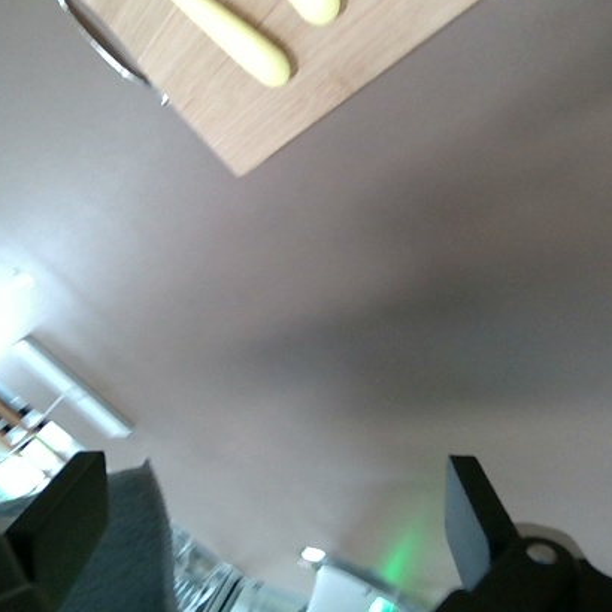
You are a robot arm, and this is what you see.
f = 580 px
1. What is the Euclidean distance from the gripper fingertips to the grey cloth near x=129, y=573 in mm?
roughly 72 millimetres
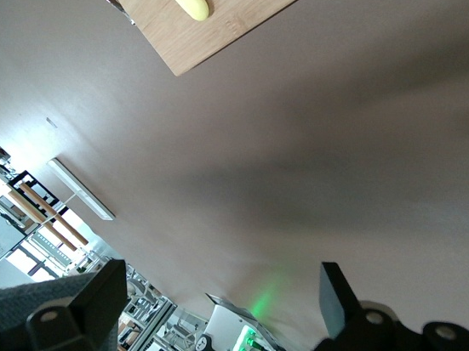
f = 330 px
2. What is the Euclidean distance from the gripper fingertips to the grey cloth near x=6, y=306 in mm?
roughly 166 millimetres
